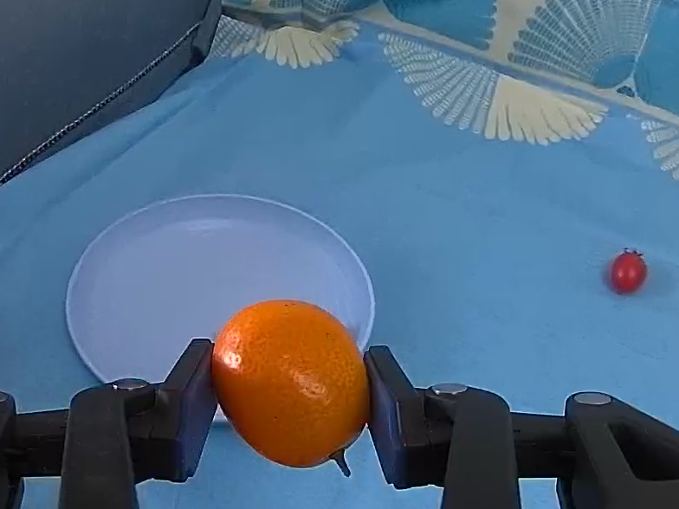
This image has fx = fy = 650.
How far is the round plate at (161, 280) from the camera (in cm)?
41.4
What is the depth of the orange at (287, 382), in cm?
12.6
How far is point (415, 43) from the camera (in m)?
0.68
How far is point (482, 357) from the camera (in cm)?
38.8
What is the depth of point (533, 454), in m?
0.09
